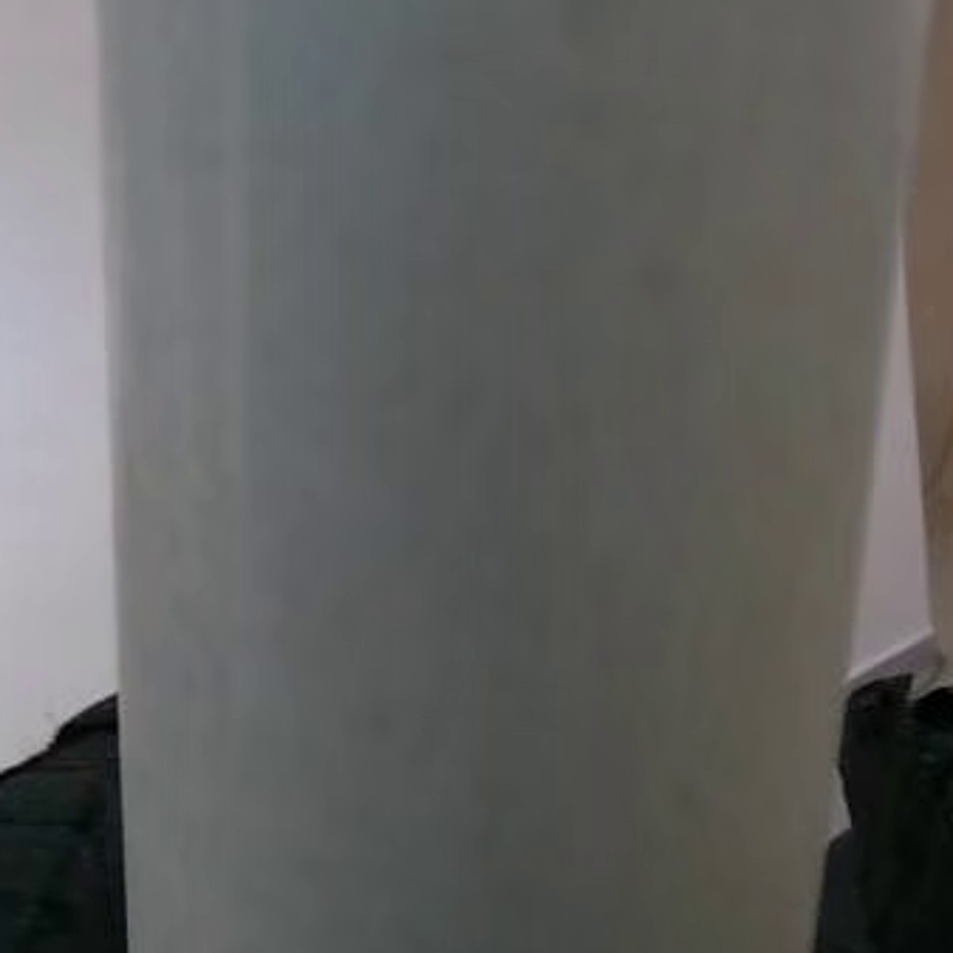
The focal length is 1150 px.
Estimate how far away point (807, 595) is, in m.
0.060
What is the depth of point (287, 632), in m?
0.056
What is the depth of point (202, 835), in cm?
6.1
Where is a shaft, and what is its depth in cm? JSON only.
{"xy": [476, 626], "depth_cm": 5.4}
